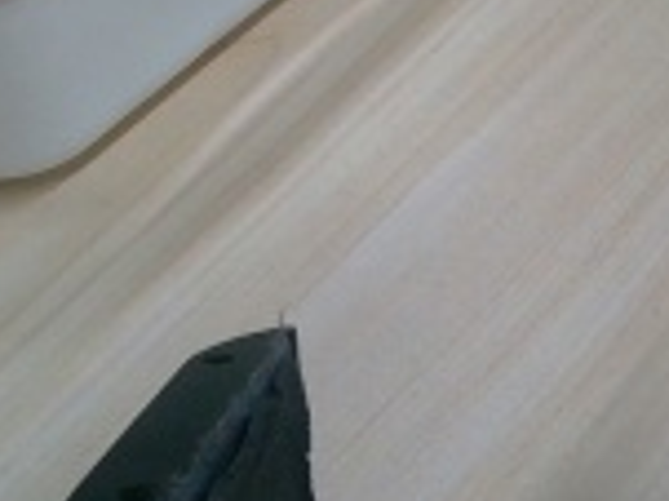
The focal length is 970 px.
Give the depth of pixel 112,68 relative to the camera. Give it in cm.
About 18.8 cm.

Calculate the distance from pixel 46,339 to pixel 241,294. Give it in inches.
About 1.3 in.

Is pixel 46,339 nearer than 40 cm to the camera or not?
Yep.

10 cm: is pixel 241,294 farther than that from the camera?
Yep.

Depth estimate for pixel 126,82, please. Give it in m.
About 0.193 m.

